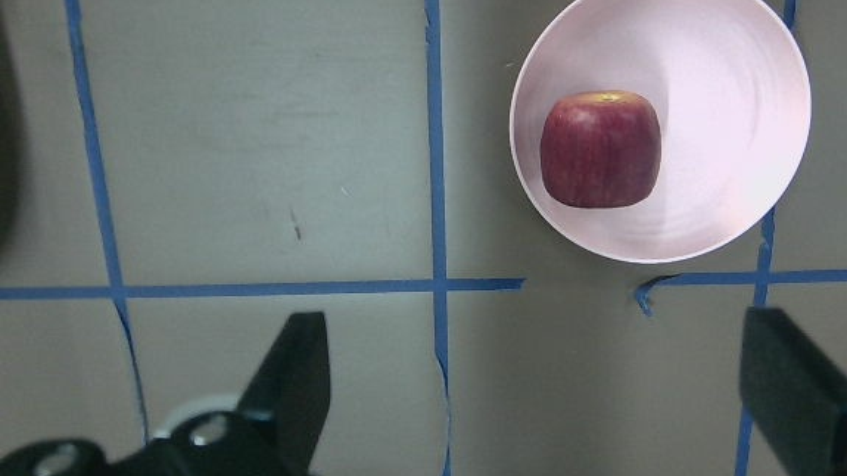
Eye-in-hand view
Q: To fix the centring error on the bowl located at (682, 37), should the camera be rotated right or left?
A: right
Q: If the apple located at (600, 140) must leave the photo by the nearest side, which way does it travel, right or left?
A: right
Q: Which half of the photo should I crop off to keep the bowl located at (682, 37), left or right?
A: left
